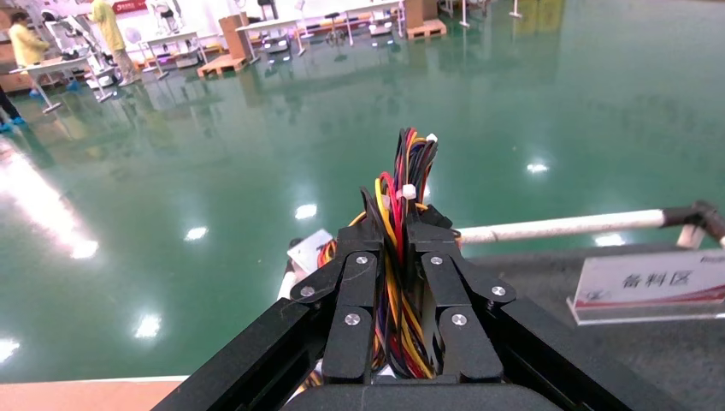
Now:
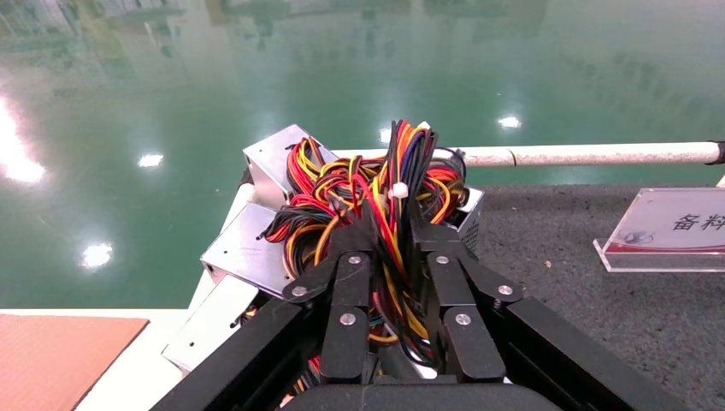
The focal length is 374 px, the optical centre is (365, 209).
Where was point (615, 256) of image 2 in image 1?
[584, 310]
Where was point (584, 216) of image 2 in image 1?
[560, 278]
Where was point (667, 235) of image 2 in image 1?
[621, 292]
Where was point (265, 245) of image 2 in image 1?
hidden
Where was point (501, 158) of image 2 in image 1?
[485, 236]
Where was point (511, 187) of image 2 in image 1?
[500, 257]
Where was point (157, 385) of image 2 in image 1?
out of view
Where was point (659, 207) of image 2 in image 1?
[605, 271]
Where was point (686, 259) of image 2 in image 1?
[642, 311]
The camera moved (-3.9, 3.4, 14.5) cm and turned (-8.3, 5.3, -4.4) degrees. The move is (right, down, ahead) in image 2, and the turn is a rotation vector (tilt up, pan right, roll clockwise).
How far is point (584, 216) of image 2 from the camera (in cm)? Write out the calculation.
Same point in image 1: (560, 278)
Lens distortion: small
With the camera's turn undone = (560, 278) rotated by (8.3, -5.3, 4.4) degrees = (511, 234)
Parallax in x = 511 - 584 = -73 px
Pixels from centre = 511 - 365 = 146 px
Depth = (focal length * move right - pixels from centre * move ahead) / parallax = (374 * (-3.9) - 146 * 14.5) / (-73) = (-1458.6 - 2117) / (-73) = -3575.6 / (-73) = 49.0 cm
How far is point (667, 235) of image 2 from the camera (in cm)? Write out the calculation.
Same point in image 1: (621, 292)
Lens distortion: small
With the camera's turn undone = (621, 292) rotated by (8.3, -5.3, 4.4) degrees = (563, 250)
Parallax in x = 563 - 667 = -104 px
Pixels from centre = 563 - 365 = 198 px
Depth = (focal length * move right - pixels from centre * move ahead) / parallax = (374 * (-3.9) - 198 * 14.5) / (-104) = (-1458.6 - 2871) / (-104) = -4329.6 / (-104) = 41.6 cm
